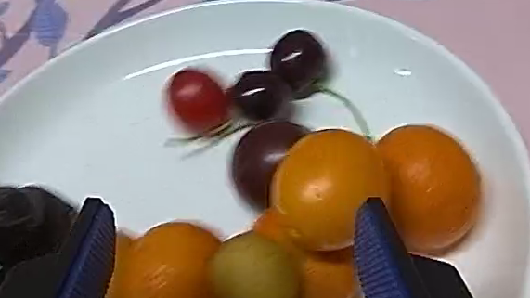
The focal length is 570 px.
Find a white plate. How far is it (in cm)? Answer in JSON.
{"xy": [85, 128], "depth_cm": 28.5}
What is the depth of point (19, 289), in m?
0.084
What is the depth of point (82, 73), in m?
0.296
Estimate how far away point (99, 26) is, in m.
0.368
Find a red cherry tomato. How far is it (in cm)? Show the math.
Position in the image: (194, 98)
Endpoints: (174, 74), (219, 125)
Size in the image = sqrt((219 - 174)**2 + (125 - 74)**2) = 68 px
Real size ~ 3.0 cm
Depth = focal length * real size / size in the image = 570 * 3.0 / 68 = 25.1 cm
